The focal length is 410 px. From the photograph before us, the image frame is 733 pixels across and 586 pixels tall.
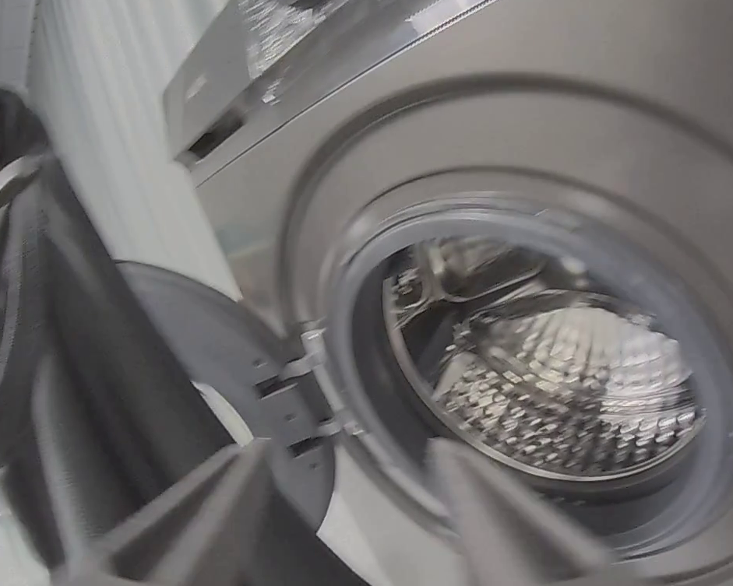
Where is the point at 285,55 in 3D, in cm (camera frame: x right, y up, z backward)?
(-5.3, 15.8, -23.9)

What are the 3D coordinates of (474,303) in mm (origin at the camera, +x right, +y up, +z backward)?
(167, -19, -623)

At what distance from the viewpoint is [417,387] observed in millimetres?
456

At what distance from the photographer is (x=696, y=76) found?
120 mm

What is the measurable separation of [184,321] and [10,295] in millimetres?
237

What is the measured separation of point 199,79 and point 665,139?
0.362m

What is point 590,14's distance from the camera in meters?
0.132

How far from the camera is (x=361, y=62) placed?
0.212 m

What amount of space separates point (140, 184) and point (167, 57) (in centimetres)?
73.6

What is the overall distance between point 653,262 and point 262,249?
1.064 ft

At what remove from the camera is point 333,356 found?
15.81 inches

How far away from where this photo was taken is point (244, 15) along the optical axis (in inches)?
10.04

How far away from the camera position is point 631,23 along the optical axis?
0.125 metres

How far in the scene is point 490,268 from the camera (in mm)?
577

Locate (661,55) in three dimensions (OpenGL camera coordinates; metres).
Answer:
(0.120, 0.090, -0.124)

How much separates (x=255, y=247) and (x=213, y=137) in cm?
11.7

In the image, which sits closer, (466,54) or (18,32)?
(466,54)

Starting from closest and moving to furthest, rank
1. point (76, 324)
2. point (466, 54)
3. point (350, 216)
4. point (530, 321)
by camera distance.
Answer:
point (76, 324) < point (466, 54) < point (350, 216) < point (530, 321)

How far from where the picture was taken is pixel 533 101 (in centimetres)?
17.1

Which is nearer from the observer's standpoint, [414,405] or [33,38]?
[414,405]

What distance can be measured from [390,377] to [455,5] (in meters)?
0.355

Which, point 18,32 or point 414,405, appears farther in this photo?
point 18,32

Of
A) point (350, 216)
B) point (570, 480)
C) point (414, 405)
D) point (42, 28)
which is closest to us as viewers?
point (350, 216)
